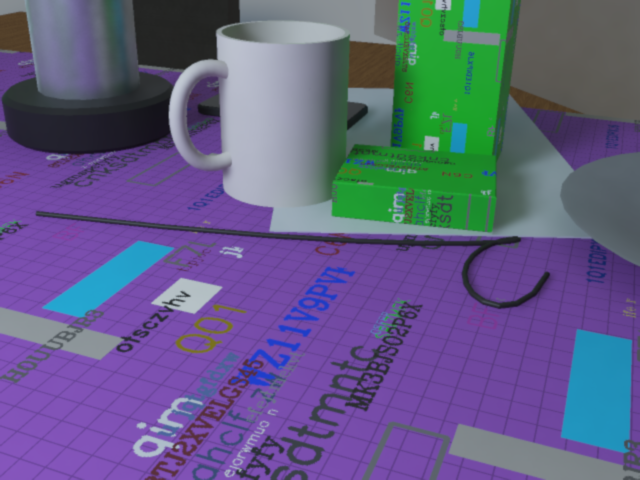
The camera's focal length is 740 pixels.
does the camera sit more than 40 inches from the box at pixel 417,187
Yes or no? Answer: no
Is it the case that the mug at pixel 273,111 is closer to the camera than the point at 383,59? Yes or no? Answer: yes
Which is closest to the camera between the point at 575,188 and the point at 56,70? Answer: the point at 575,188
What's the 3D distance the box at pixel 417,187 to the mug at pixel 273,111? Round it. Don't use digits. Answer: four inches
Guess how far the point at 152,60 is from the lens. Round it. Don't use digits. Answer: ninety-six inches
